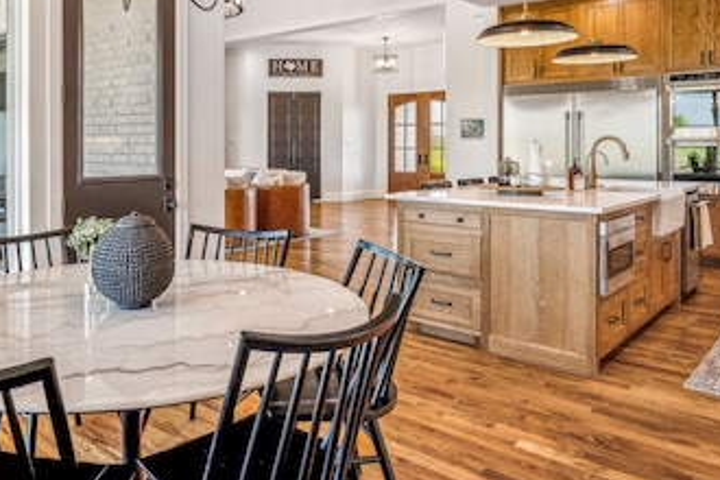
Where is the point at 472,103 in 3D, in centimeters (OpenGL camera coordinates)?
(122, 156, -753)

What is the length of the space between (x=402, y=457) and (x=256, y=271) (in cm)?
93

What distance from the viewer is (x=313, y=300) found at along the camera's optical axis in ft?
6.11

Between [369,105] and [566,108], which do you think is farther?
[369,105]

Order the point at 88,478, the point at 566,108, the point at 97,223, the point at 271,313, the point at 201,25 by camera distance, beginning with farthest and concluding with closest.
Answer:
the point at 566,108, the point at 201,25, the point at 97,223, the point at 271,313, the point at 88,478

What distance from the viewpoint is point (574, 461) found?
266 centimetres

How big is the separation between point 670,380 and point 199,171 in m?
2.69

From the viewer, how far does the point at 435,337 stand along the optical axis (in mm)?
4086

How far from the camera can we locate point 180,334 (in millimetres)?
1507

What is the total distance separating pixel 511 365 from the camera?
369 cm

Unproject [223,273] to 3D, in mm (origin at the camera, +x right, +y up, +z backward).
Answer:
(-463, -110, -2170)

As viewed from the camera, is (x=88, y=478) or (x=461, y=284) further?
(x=461, y=284)

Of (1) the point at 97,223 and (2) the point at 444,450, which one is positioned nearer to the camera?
(1) the point at 97,223

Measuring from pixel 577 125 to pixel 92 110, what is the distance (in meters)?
5.02

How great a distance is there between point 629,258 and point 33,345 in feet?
10.9

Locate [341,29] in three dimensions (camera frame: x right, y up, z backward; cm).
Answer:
(-32, 332, -1008)

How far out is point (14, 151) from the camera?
301 cm

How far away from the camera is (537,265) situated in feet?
11.9

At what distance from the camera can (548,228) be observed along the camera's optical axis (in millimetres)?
3571

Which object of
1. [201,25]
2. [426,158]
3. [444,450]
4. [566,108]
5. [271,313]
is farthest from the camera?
[426,158]

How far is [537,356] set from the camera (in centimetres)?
369

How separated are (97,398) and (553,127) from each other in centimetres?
643

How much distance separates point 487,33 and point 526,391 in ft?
7.00
